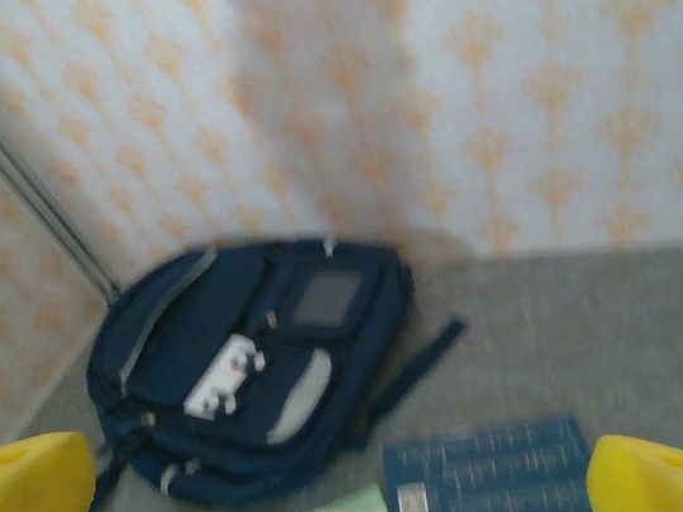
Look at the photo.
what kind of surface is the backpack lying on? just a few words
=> a plain grey surface
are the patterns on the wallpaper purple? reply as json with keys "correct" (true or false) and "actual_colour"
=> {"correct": false, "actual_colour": "light orange"}
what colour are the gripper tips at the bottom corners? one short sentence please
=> the gripper tips are bright yellow.
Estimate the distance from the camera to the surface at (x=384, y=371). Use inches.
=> Roughly 22.7 inches
